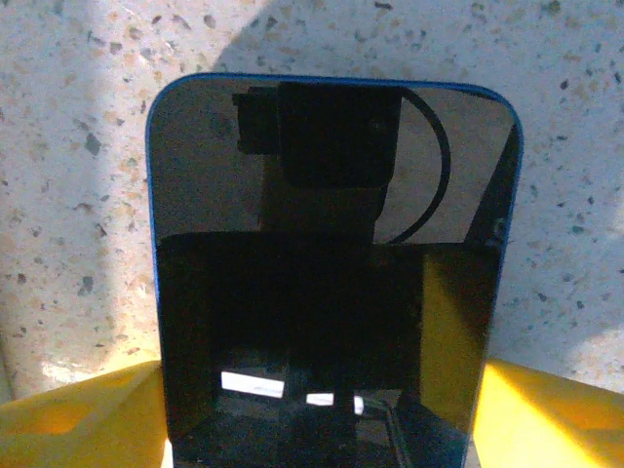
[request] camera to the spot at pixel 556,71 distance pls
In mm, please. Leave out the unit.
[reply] 79
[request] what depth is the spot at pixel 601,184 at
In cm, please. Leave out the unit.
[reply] 8.5
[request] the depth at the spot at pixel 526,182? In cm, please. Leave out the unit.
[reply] 8.5
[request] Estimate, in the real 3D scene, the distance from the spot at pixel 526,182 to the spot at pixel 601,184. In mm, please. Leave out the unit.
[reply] 18
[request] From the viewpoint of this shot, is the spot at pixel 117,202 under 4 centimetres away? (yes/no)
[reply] No
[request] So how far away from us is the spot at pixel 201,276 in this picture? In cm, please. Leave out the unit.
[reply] 8.1
